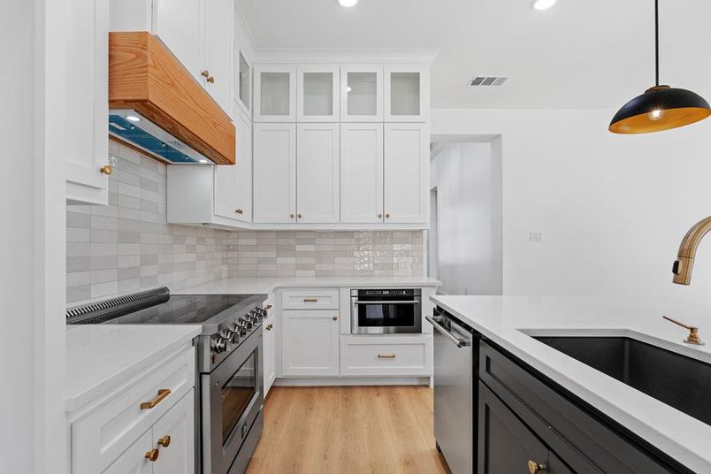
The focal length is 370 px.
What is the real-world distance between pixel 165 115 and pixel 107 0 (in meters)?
0.35

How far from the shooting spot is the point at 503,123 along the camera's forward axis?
4.49 metres

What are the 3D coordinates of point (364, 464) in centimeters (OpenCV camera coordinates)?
(5, 121, 194)

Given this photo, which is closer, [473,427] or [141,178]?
[473,427]

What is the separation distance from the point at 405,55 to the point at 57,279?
3.12 meters

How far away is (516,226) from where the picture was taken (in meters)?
4.47

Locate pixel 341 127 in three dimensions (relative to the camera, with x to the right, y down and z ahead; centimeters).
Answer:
(-12, -94, 317)

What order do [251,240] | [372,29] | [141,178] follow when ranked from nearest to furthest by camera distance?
[141,178] < [372,29] < [251,240]

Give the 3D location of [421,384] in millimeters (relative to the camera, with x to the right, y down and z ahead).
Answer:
(537, 1212, 3032)

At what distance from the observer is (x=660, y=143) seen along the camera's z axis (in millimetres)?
4589

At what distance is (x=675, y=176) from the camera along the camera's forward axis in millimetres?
4584

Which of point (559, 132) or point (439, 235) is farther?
point (439, 235)

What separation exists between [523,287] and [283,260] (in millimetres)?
2856

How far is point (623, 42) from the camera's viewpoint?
308 centimetres

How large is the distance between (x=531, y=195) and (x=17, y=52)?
15.4 feet

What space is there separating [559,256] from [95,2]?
4781mm

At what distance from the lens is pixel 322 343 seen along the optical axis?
9.66 ft

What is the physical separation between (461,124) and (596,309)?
10.8ft

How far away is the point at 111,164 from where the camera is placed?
1.70m

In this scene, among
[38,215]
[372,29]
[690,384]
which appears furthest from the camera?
[372,29]

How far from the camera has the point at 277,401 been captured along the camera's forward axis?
2716 mm

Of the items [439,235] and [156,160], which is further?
[439,235]

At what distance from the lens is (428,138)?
3.20m
